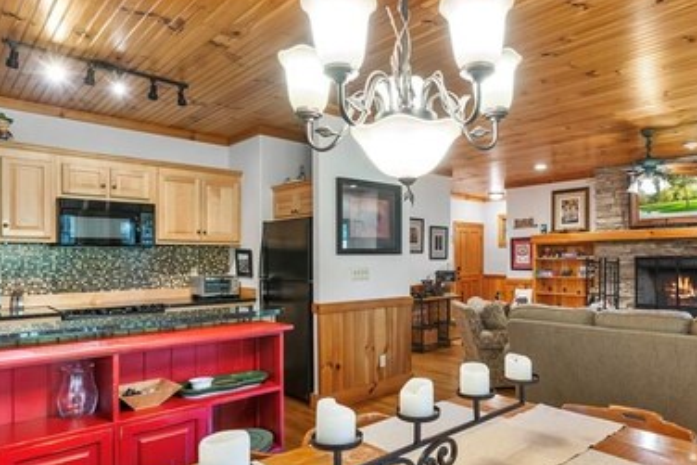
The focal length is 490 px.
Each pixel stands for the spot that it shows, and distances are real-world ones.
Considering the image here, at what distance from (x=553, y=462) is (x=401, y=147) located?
1028 mm

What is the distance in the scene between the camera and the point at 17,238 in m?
4.21

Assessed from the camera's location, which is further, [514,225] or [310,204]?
[514,225]

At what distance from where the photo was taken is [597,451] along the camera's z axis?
143 centimetres

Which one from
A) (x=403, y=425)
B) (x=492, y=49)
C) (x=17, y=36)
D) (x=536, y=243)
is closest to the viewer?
(x=492, y=49)

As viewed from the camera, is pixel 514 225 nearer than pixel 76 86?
No

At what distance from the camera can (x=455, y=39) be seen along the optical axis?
1353 mm

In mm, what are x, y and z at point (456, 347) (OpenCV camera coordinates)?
(1573, 1644, 6784)

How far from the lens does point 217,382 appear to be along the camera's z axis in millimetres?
2447

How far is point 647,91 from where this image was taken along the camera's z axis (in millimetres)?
3535

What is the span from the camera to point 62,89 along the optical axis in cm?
409

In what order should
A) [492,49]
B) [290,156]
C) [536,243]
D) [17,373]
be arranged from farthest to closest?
1. [536,243]
2. [290,156]
3. [17,373]
4. [492,49]

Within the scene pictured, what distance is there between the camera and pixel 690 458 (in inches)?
53.0

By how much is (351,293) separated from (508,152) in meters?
2.70

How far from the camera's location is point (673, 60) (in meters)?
2.95

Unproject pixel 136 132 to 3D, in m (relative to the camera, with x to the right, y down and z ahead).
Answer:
(-1.93, -0.91, 4.94)

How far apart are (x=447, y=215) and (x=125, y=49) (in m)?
4.46

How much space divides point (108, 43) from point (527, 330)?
3331 millimetres

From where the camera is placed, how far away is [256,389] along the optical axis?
8.25ft

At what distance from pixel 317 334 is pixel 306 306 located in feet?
0.86

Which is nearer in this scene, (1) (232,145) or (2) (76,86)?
(2) (76,86)

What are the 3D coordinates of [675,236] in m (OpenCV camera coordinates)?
(4.05, 0.05, 5.62)

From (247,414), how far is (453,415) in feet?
4.41
